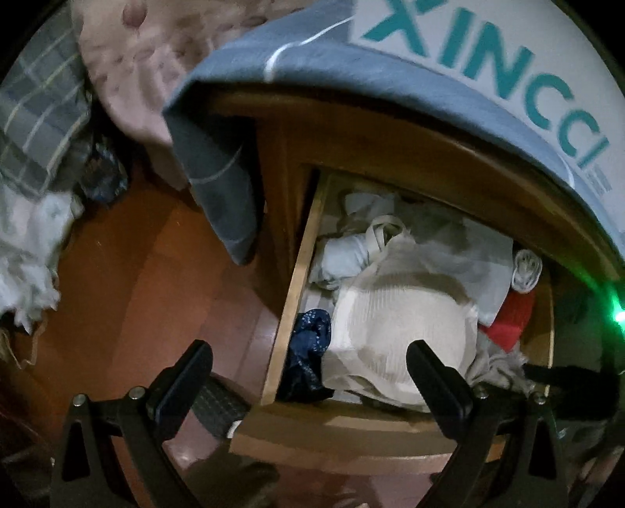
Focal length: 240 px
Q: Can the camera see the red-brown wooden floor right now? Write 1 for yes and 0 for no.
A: 1
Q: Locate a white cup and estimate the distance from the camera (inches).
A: Not in frame.
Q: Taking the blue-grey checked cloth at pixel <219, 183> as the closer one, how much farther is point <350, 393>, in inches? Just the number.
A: 3.3
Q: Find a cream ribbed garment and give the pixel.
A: <398, 324>
